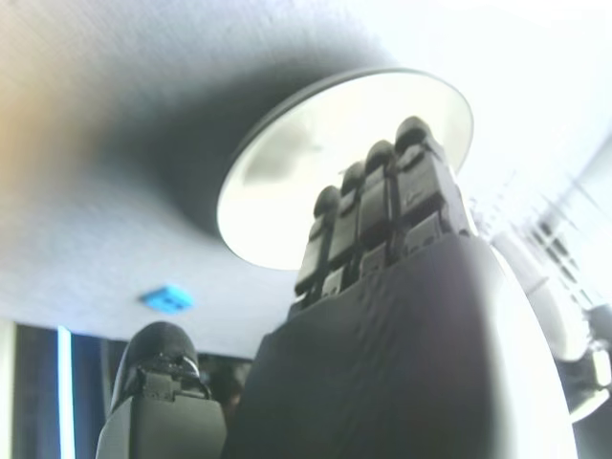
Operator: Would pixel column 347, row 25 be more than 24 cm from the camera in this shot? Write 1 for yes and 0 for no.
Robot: 0
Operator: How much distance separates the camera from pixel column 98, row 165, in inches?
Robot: 6.4 in.
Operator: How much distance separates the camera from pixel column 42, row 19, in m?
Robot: 0.106 m.
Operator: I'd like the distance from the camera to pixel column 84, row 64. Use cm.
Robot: 12.3 cm.
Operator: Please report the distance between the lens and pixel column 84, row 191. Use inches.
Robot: 6.7 in.
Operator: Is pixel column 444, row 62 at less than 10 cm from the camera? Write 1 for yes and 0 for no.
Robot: 0
